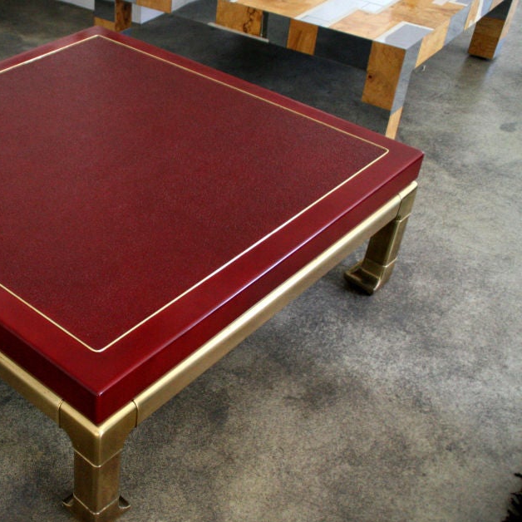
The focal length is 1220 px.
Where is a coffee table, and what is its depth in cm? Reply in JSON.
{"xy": [96, 221], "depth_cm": 273.2}
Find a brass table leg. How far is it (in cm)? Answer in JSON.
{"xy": [97, 465], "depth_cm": 244.9}
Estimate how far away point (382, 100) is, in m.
3.434
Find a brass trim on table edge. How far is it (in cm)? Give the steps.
Position in the image: (263, 309)
Opposite edges: (138, 411), (414, 189)
Apparent size = sqrt((414 - 138)^2 + (411 - 189)^2) = 354 px
Real size ≈ 76.6 cm
Distance from the camera = focal length * real size / apparent size = 1220 * 76.6 / 354 = 264.0 cm
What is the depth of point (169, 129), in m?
3.068
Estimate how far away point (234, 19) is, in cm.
371.4
